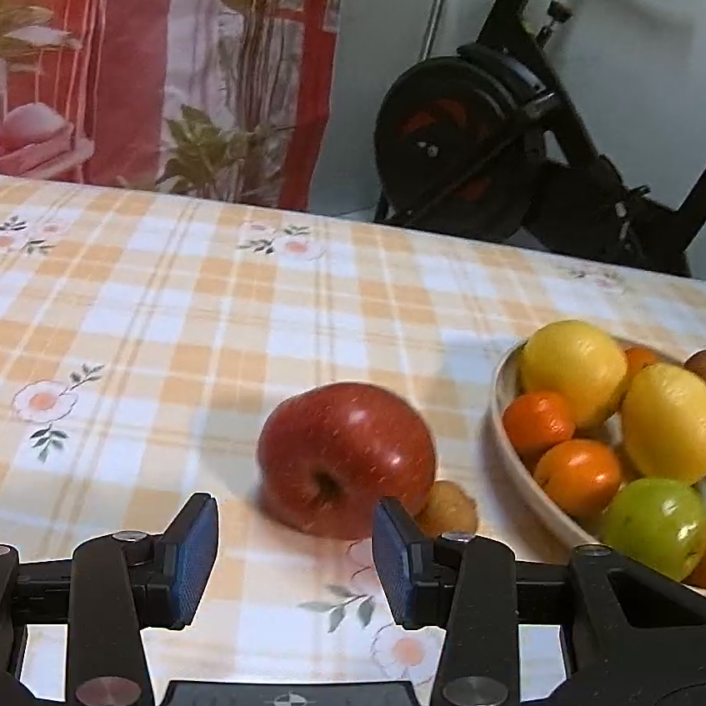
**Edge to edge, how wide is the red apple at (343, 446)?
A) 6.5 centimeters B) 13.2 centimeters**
A

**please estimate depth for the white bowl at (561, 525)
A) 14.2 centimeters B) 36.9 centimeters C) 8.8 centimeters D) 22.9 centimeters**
D

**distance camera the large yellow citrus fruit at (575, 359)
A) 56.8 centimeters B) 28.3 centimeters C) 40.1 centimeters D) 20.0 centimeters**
B

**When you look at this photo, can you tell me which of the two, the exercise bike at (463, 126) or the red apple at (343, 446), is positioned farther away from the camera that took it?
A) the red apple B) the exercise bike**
B

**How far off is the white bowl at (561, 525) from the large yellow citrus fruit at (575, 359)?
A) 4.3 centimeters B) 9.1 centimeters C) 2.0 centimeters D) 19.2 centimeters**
B

